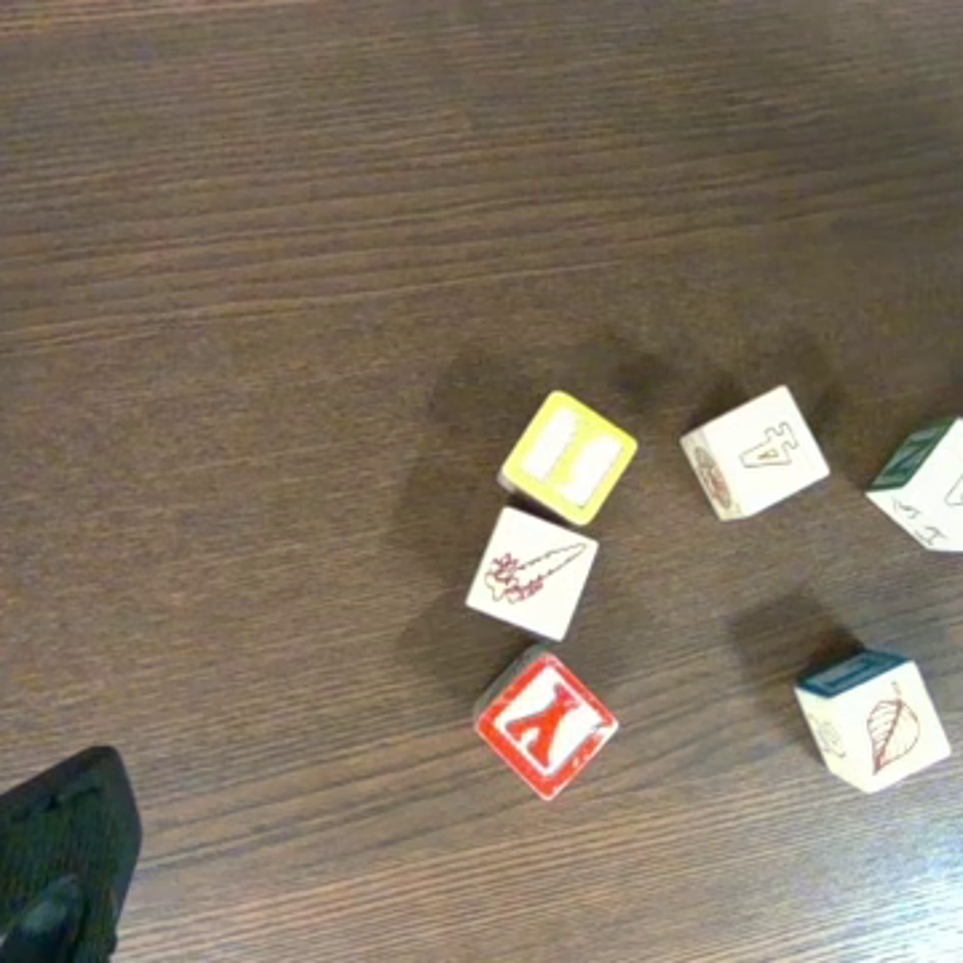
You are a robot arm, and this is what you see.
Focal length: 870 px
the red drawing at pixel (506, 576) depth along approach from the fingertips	140 millimetres.
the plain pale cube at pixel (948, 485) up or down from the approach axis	Down.
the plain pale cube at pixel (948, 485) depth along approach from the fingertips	167 millimetres.
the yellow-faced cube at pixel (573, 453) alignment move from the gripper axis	2 millimetres right and 31 millimetres down.
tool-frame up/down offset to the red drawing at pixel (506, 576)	60 millimetres down.
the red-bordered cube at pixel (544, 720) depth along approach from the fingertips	119 millimetres.
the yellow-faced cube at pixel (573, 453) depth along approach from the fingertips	159 millimetres.
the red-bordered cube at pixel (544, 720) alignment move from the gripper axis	6 millimetres left and 95 millimetres down.
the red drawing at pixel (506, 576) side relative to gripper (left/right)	Left.
